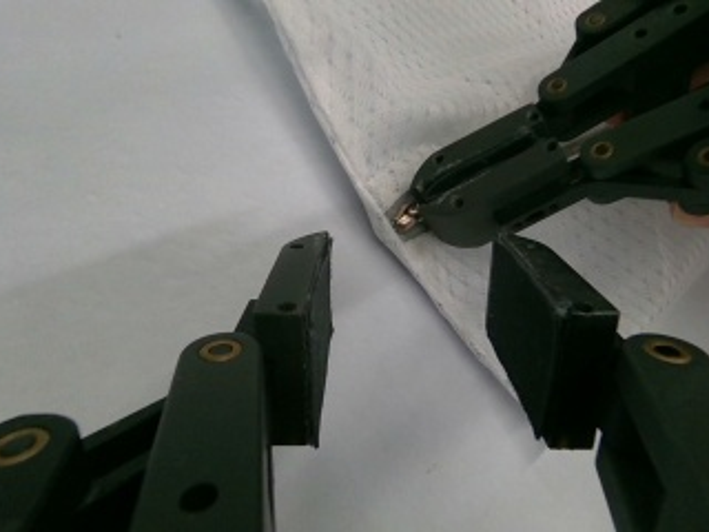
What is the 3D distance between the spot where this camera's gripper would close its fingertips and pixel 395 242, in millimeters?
33

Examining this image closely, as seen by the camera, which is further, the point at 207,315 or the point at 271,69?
the point at 271,69

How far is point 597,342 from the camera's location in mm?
71

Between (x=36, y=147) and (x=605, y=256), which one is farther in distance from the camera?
(x=605, y=256)

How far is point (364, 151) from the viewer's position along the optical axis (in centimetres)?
15.3

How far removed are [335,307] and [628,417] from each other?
0.271 feet

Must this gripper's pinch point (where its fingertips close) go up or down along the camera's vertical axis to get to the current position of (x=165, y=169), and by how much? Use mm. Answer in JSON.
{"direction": "up", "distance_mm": 28}

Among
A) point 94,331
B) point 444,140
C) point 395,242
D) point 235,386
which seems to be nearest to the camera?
point 235,386

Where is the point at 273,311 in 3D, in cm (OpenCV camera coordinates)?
(-1.3, 0.7, 7.5)

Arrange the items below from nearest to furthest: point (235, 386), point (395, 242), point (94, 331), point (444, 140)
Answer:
point (235, 386) < point (94, 331) < point (395, 242) < point (444, 140)

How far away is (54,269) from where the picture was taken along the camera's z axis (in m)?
0.111

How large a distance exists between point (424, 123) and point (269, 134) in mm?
52

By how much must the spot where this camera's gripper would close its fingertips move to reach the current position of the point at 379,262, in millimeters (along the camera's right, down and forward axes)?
(-4, -3, 34)

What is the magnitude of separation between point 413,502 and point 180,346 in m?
0.073

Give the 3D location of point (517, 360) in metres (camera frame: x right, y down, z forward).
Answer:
(0.030, 0.017, 0.088)

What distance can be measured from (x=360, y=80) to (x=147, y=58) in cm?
6.5

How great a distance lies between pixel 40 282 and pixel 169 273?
0.090 ft

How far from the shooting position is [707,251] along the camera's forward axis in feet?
0.698

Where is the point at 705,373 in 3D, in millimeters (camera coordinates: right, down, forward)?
(47, 14, 63)

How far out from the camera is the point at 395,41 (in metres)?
0.175

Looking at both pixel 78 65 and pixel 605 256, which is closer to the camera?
pixel 78 65

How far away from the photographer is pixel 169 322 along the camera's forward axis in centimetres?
11.8

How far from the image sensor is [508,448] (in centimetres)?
14.4

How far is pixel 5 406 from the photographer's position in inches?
3.95

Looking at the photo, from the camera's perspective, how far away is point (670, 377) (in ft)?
0.204

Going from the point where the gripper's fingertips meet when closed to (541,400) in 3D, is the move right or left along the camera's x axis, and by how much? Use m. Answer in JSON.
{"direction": "right", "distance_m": 0.019}

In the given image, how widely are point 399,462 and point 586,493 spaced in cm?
6.7
